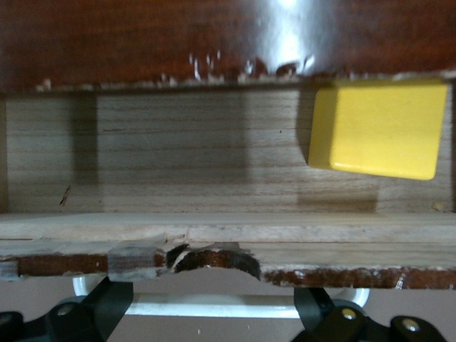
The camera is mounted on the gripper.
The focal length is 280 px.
the 3d offset from hand to the yellow block in hand frame
Answer in cm. A rough figure will do. 9 centimeters to the right, 9 centimeters up, 1 centimeter back
